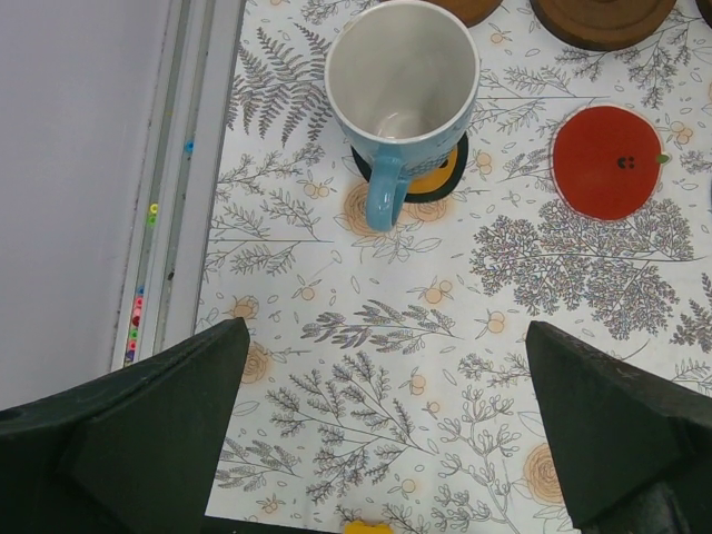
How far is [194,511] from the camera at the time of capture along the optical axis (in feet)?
0.373

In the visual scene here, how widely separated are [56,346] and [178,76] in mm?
234

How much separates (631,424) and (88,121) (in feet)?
1.300

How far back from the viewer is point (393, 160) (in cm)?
26.1

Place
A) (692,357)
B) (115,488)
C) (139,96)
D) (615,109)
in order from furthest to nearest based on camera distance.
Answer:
1. (139,96)
2. (615,109)
3. (692,357)
4. (115,488)

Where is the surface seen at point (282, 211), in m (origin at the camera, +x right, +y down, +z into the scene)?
(-0.054, -0.041, 0.359)

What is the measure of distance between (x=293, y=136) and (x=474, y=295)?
180 millimetres

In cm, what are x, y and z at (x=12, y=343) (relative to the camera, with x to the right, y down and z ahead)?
(-21.6, 4.8, 31.6)

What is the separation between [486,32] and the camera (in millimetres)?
360

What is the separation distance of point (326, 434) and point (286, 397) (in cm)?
3.8

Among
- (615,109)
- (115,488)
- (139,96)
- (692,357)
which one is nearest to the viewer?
(115,488)

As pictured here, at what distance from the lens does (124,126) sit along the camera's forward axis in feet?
1.318

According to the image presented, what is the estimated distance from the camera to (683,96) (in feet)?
1.090

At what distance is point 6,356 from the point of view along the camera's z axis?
312 millimetres

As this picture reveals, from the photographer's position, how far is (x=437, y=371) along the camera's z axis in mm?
327

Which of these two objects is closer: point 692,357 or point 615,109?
point 692,357

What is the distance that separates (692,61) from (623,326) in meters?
0.205

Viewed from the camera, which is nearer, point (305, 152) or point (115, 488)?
point (115, 488)

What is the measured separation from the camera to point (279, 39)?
0.381 metres

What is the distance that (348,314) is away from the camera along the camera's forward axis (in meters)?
0.341

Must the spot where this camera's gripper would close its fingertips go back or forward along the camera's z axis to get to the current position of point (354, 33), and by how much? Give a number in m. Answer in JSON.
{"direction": "forward", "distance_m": 0.116}

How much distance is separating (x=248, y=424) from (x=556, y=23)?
0.366 metres

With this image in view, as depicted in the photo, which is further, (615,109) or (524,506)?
(615,109)

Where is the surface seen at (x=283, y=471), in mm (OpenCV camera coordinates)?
(-49, 140, 331)

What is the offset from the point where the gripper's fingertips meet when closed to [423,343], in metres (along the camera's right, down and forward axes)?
(0.038, 0.033, 0.182)

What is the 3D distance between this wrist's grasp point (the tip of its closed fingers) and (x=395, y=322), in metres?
0.189

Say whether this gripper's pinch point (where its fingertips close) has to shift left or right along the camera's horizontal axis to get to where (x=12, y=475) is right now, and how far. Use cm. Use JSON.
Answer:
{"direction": "left", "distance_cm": 5.1}
